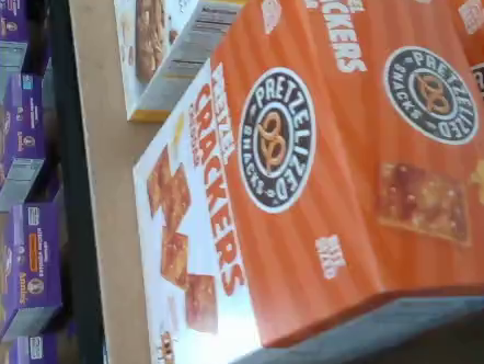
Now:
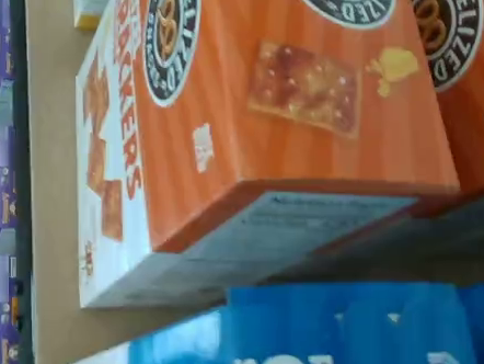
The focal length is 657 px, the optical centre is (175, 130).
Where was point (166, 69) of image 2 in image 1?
[274, 179]
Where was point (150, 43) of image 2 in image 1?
[248, 152]
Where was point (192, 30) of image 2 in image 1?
[306, 148]
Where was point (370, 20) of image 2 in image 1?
[463, 135]
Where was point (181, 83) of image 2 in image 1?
[295, 195]
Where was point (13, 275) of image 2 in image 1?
[37, 356]
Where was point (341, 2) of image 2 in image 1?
[437, 121]
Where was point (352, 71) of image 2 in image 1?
[457, 184]
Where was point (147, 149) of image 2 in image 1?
[251, 250]
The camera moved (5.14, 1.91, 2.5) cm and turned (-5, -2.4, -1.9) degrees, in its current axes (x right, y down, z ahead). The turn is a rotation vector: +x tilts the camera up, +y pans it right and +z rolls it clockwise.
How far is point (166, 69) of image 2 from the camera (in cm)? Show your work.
Same point in image 1: (274, 179)
Lens distortion: small
Corrected for the turn = (274, 179) rotated by (5, 2.4, 1.9) degrees = (301, 125)
Parallax in x = 301 − 166 = 135 px
Pixels from centre = 301 − 175 = 126 px
Depth = (focal length × move right − pixels from centre × move ahead) / parallax = (657 × 5.14 − 126 × 2.5) / 135 = (3376.98 − 315) / 135 = 3061.98 / 135 = 22.7 cm
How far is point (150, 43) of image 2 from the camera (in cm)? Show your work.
Same point in image 1: (248, 152)
Lens distortion: small
Corrected for the turn = (248, 152) rotated by (5, 2.4, 1.9) degrees = (276, 97)
Parallax in x = 276 − 150 = 126 px
Pixels from centre = 276 − 175 = 101 px
Depth = (focal length × move right − pixels from centre × move ahead) / parallax = (657 × 5.14 − 101 × 2.5) / 126 = (3376.98 − 252.5) / 126 = 3124.48 / 126 = 24.8 cm
